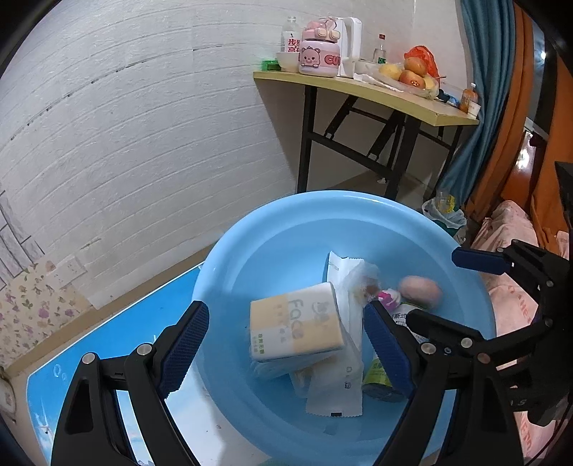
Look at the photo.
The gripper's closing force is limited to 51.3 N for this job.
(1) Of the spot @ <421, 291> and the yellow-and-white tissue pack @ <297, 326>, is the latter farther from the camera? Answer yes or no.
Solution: no
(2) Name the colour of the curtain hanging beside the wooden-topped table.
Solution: Teal blue
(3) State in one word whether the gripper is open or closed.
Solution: Open
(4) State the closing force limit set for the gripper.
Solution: 51.3 N
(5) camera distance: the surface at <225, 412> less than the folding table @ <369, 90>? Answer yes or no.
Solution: yes
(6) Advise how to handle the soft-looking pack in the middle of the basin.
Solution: Grip it gently by its sides so the packaging isn't crushed or torn.
